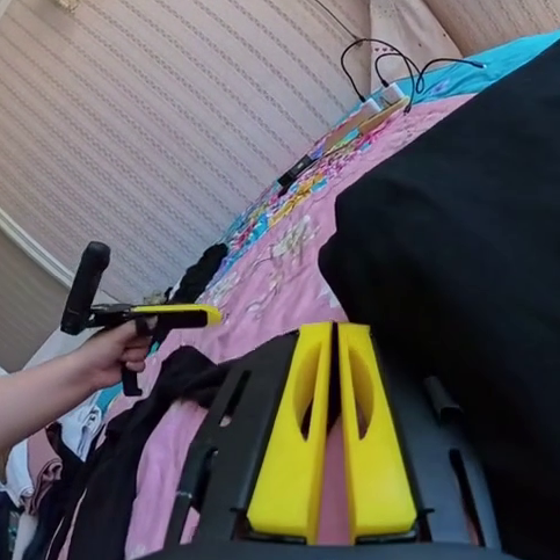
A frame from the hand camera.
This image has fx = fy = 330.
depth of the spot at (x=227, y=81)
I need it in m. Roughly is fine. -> 2.57 metres
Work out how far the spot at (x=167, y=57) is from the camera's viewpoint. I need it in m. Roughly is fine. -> 2.46 metres
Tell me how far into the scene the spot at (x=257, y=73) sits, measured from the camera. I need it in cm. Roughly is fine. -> 253 centimetres
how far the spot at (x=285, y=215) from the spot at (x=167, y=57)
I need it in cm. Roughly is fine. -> 225 centimetres
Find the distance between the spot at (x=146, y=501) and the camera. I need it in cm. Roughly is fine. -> 53 centimetres
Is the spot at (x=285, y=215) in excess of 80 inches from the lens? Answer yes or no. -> no
